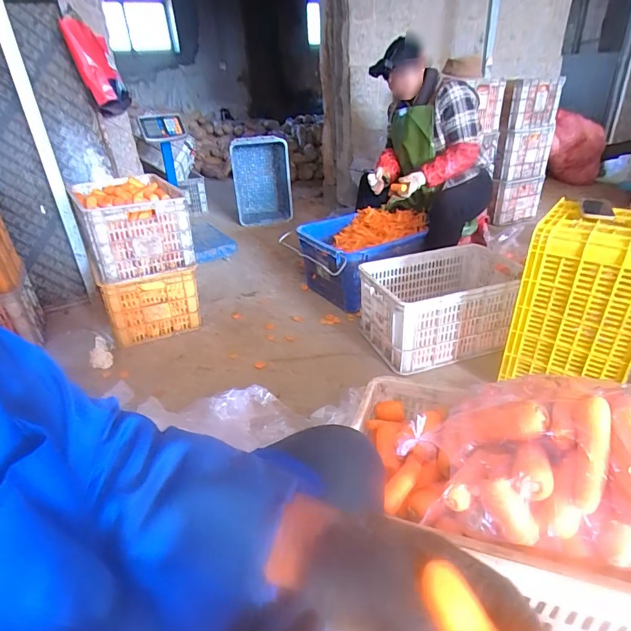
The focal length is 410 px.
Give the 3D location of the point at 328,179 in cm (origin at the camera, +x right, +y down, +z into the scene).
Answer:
(8.4, -90.2, 274.2)

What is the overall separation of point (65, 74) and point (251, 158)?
1059mm

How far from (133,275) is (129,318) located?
179 mm

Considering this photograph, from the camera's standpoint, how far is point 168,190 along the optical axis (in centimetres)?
162.0

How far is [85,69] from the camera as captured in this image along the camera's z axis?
1.769m

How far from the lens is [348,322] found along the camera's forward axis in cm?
168.3

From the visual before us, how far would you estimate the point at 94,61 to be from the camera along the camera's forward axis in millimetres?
1752

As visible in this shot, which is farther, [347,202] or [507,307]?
[347,202]

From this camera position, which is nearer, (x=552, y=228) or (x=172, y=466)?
(x=172, y=466)

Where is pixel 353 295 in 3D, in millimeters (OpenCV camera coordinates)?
(152, -82, 1667)

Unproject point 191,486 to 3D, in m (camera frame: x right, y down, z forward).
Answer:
(-0.098, 0.136, 0.329)

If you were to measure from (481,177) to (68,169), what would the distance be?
5.850 ft

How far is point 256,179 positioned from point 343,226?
1.078 meters

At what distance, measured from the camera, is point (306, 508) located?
1.033 ft

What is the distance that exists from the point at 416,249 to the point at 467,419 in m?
1.019

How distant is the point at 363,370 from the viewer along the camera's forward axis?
135.7 cm

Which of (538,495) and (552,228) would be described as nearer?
(538,495)

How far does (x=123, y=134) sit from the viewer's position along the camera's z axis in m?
1.996

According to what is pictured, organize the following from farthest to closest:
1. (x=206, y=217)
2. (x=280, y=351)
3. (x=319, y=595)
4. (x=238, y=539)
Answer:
(x=206, y=217), (x=280, y=351), (x=238, y=539), (x=319, y=595)

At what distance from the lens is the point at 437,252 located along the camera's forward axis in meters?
1.573

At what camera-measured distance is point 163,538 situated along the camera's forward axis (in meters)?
0.309

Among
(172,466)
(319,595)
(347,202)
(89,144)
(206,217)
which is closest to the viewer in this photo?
(319,595)

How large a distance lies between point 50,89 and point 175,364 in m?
1.373
